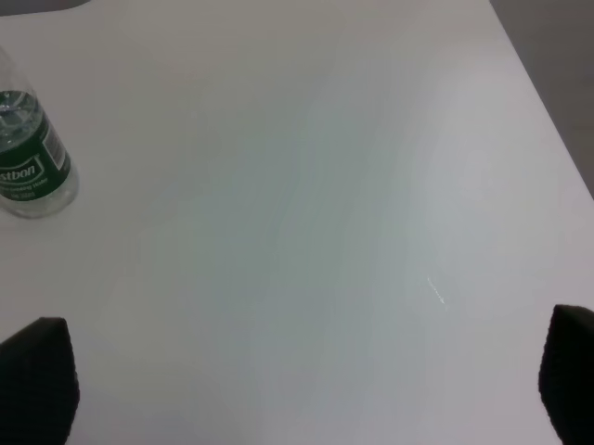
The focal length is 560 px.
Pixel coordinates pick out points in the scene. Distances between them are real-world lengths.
A straight line from the spot at (171, 57) to the spot at (428, 19) would be 264 millimetres long.
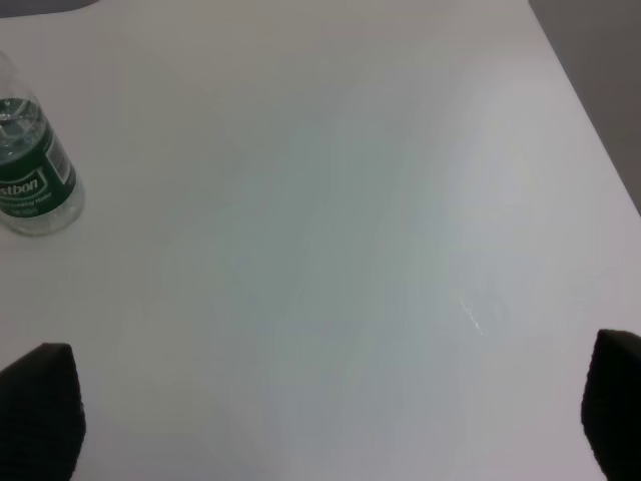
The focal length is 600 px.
A straight line from the spot at (546, 444) to the spot at (232, 156) would be 295 millimetres long.
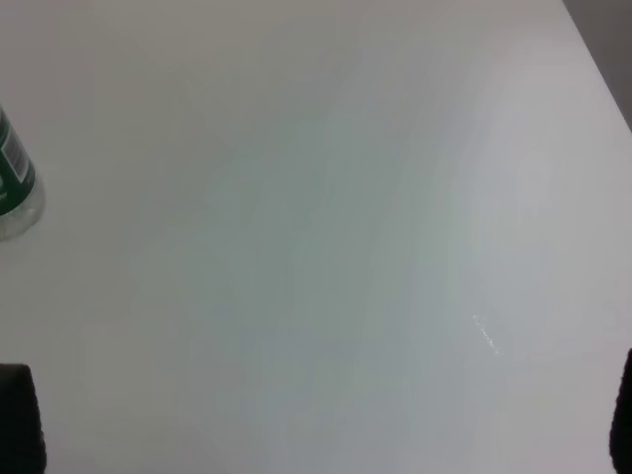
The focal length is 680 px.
A straight line from the spot at (190, 368) to the spot at (117, 351) would be 42 millimetres long.
